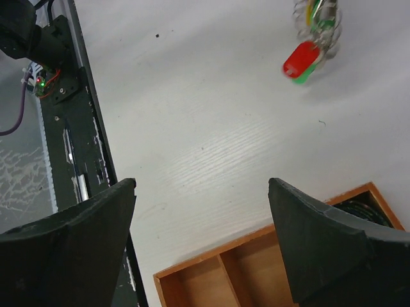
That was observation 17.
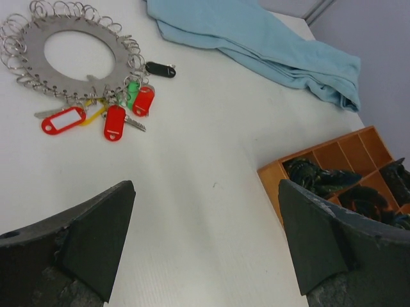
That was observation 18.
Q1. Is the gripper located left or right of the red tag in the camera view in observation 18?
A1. right

